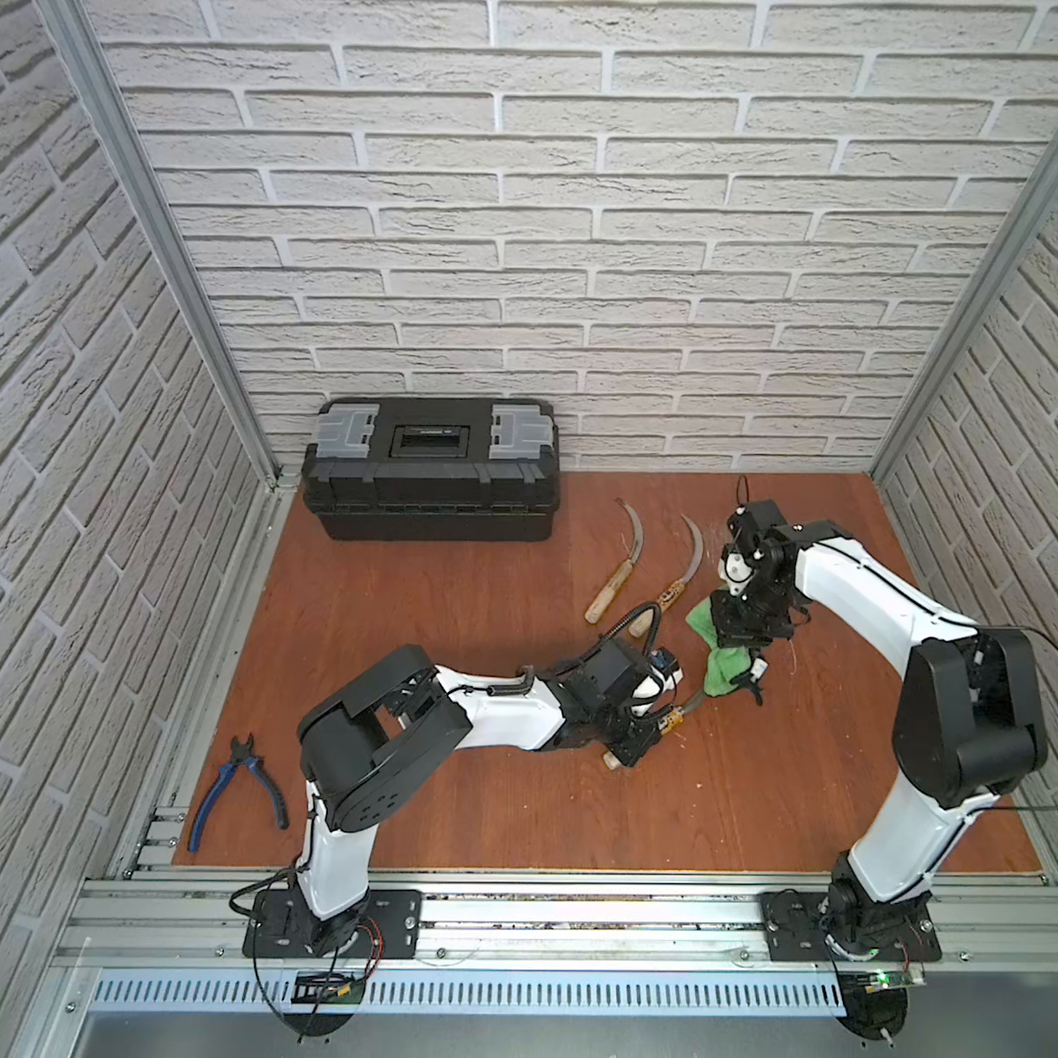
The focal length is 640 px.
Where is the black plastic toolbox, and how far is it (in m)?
(375, 469), 0.997 m
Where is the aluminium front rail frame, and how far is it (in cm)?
(508, 964), 74.1 cm
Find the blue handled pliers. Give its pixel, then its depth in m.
(239, 756), 0.872 m
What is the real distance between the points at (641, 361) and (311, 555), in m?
0.66
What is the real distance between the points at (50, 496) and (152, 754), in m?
0.41
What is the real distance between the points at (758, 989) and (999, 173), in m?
1.07
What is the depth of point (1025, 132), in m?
0.81
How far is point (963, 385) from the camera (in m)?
1.03
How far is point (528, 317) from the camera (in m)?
1.03
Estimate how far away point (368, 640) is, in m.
1.00
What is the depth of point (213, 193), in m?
0.87
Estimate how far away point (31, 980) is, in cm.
70.1
